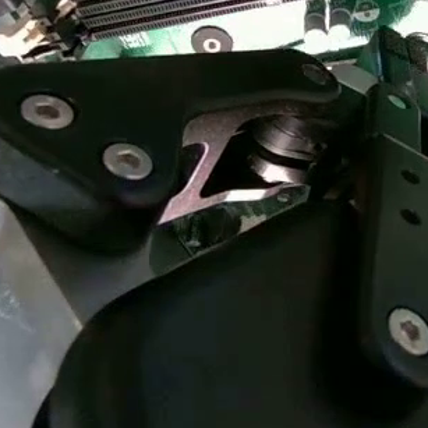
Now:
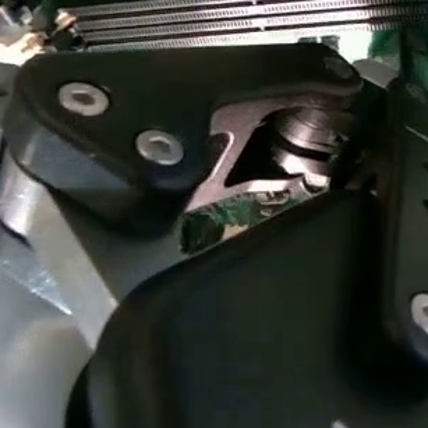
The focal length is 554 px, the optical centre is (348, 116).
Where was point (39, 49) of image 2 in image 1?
[41, 38]
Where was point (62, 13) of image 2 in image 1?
out of view
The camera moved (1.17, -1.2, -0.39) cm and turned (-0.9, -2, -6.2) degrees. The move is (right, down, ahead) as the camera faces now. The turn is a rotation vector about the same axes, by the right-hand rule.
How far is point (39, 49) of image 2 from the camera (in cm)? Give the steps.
Match in image 1: (41, 38)
Lens distortion: small
With the camera's turn undone = (41, 38) rotated by (0.9, 2, 6.2) degrees = (75, -1)
Shift in y = -1 - 49 = -50 px
Pixels from centre = -1 - 116 = -117 px
Depth = (focal length * move down - pixels from centre * move ahead) / shift = (554 * (-1.2) - (-117) * (-0.39)) / (-50) = (-664.8 - 45.63) / (-50) = -710.43 / (-50) = 14.2 cm
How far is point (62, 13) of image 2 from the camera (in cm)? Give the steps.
Match in image 1: out of view, so can't triangulate
Depth by eye ~ 14.5 cm
